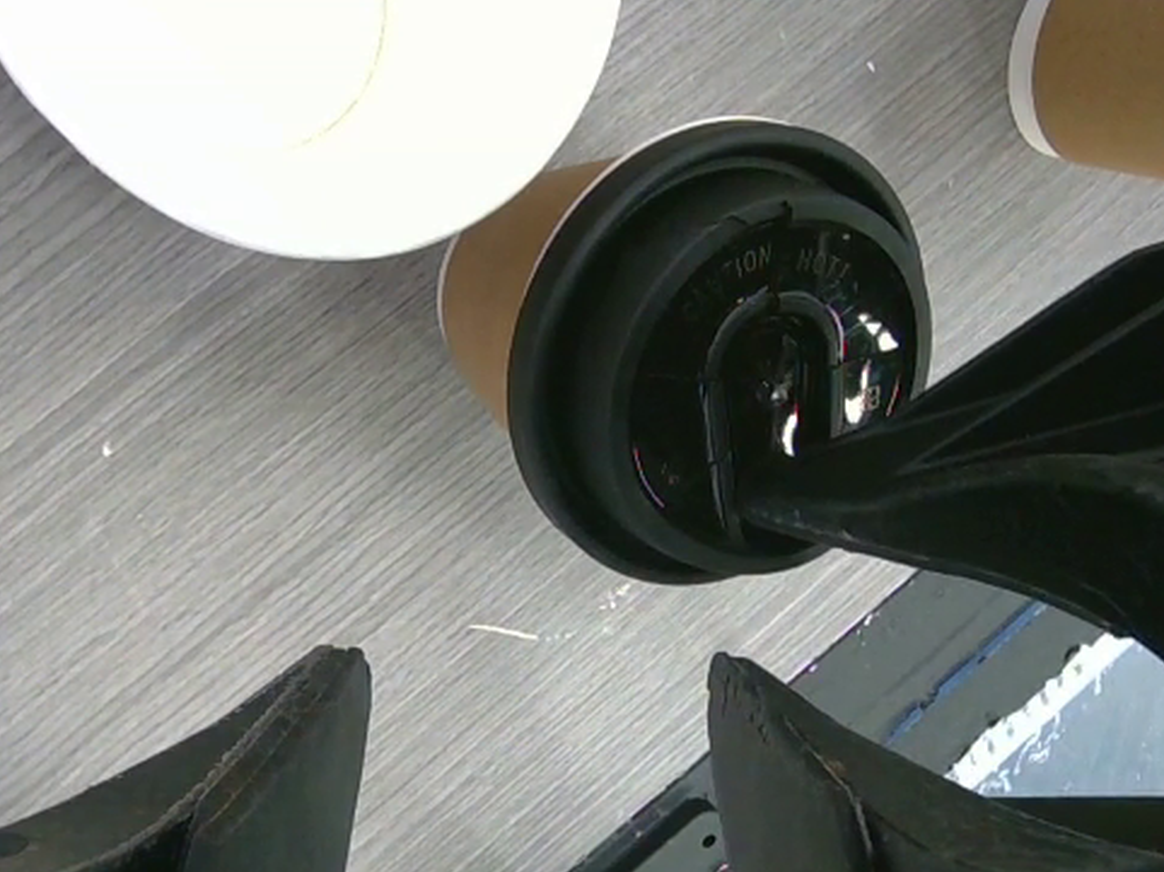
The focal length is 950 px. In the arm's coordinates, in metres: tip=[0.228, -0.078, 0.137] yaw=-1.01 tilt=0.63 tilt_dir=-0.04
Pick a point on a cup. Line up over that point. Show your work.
Cup: pixel (689, 307)
Where the gripper would land: (359, 462)
Error right in the image ≈ 0.035 m
Error up in the image ≈ 0.052 m
Image right, in the arm's axes = (cos(yaw), sin(yaw)) = (cos(-1.01), sin(-1.01)) = (0.532, -0.847)
Image up, in the arm's axes = (-sin(yaw), cos(yaw)) = (0.847, 0.532)
Move = error right × image right + error up × image up = 0.035 × (0.532, -0.847) + 0.052 × (0.847, 0.532) = (0.063, -0.002) m
Goal = tip + move = (0.228, -0.078) + (0.063, -0.002) = (0.291, -0.080) m
Distance to move = √(0.063² + (-0.002)²) = 0.063 m
Lined up already (within 0.02 m)? 0.063 ≥ 0.02, so no
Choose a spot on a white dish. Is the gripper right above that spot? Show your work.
White dish: pixel (298, 112)
Where the gripper would land: (359, 462)
Error right in the image ≈ -0.012 m
Error up in the image ≈ 0.086 m
Image right, in the arm's axes = (cos(yaw), sin(yaw)) = (cos(-1.01), sin(-1.01)) = (0.532, -0.847)
Image up, in the arm's axes = (-sin(yaw), cos(yaw)) = (0.847, 0.532)
Move = error right × image right + error up × image up = -0.012 × (0.532, -0.847) + 0.086 × (0.847, 0.532) = (0.066, 0.056) m
Goal = tip + move = (0.228, -0.078) + (0.066, 0.056) = (0.294, -0.022) m
Distance to move = √(0.066² + 0.056²) = 0.087 m
Lined up (within 0.02 m)? 0.087 ≥ 0.02, so no
